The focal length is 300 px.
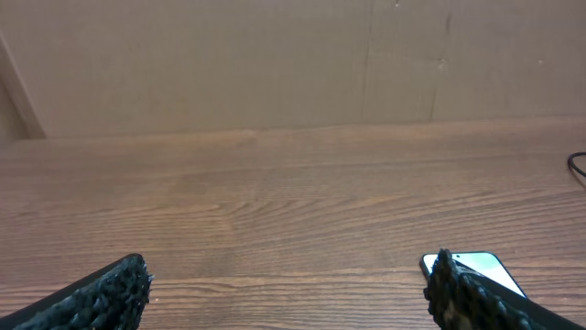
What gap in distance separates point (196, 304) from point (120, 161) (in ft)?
1.176

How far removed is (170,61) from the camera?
552 millimetres

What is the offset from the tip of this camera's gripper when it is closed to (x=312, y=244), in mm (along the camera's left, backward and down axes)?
(-22, -238, 53)

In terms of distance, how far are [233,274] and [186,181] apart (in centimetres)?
20.5

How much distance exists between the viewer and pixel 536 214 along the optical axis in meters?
0.361

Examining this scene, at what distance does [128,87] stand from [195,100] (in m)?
0.128

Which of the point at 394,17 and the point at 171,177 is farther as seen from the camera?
the point at 394,17

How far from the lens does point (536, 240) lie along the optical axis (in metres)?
0.325

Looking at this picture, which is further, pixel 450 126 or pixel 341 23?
pixel 450 126

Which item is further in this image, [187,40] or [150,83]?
[150,83]

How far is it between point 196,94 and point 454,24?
50.1 cm

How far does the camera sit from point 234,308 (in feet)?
0.882

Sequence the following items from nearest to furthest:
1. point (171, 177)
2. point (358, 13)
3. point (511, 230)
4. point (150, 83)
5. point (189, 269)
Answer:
point (189, 269) < point (511, 230) < point (171, 177) < point (358, 13) < point (150, 83)

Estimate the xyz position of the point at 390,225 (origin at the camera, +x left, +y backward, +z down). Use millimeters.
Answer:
(-116, -355, 70)

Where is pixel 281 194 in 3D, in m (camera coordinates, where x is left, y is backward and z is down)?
(0.017, -0.417, 0.040)

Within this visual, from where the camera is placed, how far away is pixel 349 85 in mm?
585

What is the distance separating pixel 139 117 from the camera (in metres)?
0.603

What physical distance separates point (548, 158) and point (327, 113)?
379mm

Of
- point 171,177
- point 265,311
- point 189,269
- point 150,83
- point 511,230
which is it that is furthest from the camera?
point 150,83

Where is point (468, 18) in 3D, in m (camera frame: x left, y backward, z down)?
(-0.317, -0.533, -0.267)

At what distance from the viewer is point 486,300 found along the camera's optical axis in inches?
2.80

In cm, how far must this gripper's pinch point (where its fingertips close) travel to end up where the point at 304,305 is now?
19.7

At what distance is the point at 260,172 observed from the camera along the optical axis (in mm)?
469

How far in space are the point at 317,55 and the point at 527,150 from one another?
39.9cm

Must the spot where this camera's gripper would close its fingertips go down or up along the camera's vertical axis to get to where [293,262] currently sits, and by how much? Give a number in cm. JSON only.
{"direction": "down", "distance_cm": 6.7}

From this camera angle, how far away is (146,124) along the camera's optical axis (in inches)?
24.02

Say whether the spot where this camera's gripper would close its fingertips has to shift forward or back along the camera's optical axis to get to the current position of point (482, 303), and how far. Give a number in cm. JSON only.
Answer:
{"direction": "back", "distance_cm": 2.3}
